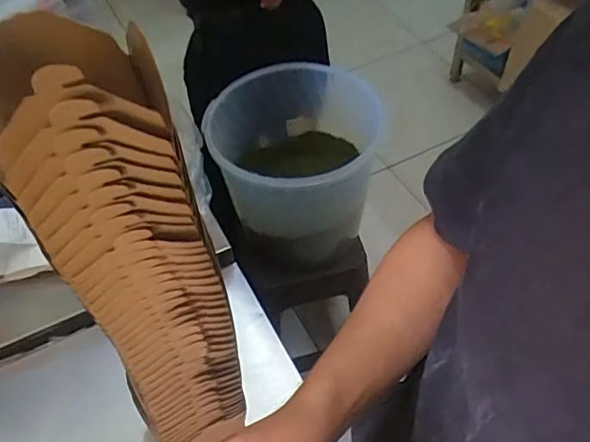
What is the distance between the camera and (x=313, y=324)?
132.4 centimetres

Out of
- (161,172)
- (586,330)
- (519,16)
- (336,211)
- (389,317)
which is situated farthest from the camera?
(519,16)

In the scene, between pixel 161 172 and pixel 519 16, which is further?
pixel 519 16

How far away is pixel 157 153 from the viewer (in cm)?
32.3

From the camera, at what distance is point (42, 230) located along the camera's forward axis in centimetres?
33.7

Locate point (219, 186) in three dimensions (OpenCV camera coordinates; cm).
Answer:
(-13.7, -6.2, 97.8)

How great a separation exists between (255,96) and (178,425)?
0.74 m

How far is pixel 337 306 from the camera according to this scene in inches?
51.46

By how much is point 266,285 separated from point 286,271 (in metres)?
0.05

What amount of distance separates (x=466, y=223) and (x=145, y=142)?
10.56 inches

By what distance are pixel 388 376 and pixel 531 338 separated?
16.3 centimetres

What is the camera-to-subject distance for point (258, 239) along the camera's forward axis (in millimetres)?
1109

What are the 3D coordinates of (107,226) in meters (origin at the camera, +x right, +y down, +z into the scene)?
(-0.119, 0.004, 0.340)

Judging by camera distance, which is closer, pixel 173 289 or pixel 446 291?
pixel 173 289

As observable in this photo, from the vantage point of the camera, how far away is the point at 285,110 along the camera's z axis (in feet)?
3.98

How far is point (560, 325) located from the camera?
26.8cm

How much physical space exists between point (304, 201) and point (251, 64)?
0.41m

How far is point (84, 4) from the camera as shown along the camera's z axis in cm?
142.9

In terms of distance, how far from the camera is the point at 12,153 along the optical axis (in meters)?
0.30

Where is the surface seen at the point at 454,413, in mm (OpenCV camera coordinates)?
(110, 134, 373)

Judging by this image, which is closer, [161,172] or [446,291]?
[161,172]

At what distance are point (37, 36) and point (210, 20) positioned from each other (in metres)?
0.72

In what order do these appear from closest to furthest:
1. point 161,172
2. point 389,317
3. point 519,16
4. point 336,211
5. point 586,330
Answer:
point 586,330, point 161,172, point 389,317, point 336,211, point 519,16
